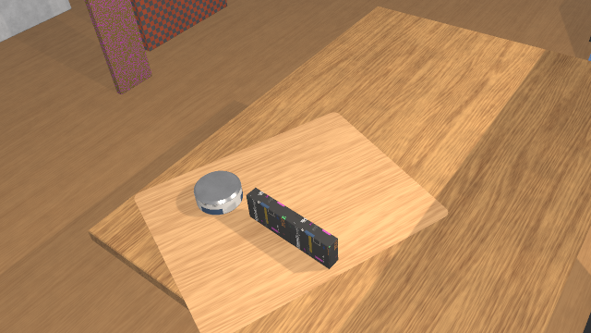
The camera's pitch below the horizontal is 43 deg.
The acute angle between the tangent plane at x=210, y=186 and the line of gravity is 90 deg.
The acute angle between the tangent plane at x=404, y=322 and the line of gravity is 90 deg.
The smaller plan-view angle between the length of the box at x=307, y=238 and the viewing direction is 45 deg.
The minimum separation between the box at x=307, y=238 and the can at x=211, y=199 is 1.2 in.
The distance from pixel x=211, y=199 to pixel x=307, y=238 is 7.6 in.
